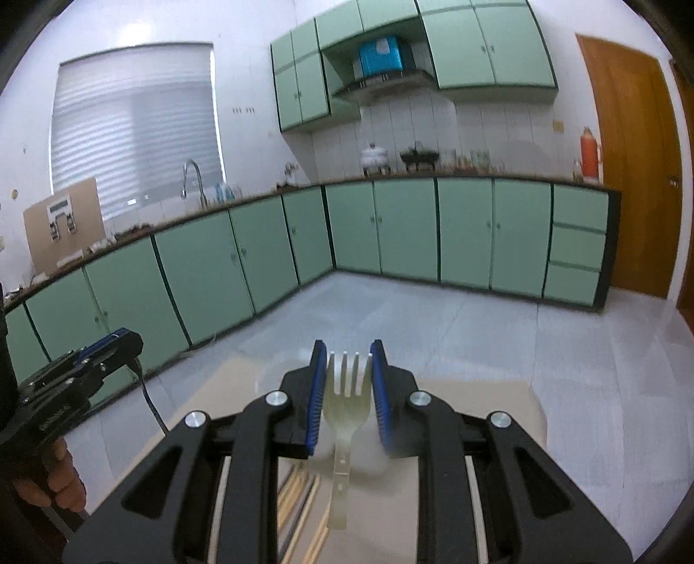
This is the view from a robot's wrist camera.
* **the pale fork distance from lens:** 0.1 m
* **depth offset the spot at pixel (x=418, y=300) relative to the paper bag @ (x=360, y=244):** can't see any paper bag
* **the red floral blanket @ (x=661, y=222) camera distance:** no red floral blanket visible
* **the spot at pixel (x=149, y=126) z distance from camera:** 1.2 m
